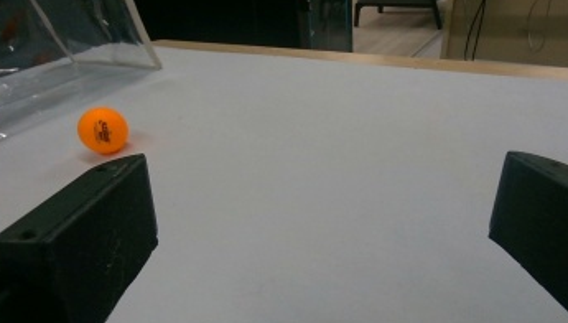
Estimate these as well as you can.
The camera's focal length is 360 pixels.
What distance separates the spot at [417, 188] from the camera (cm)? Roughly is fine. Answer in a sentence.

The depth is 23 centimetres.

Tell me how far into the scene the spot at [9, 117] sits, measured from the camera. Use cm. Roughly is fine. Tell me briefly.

Somewhere near 42 centimetres.

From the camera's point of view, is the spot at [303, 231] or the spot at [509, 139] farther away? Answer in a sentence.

The spot at [509, 139] is further away.

